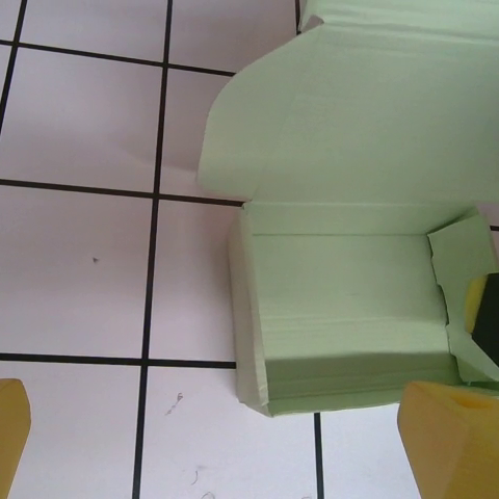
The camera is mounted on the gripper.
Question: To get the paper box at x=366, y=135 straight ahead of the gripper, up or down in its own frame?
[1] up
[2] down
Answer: 1

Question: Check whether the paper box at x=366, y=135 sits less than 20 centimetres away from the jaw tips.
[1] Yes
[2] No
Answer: 1

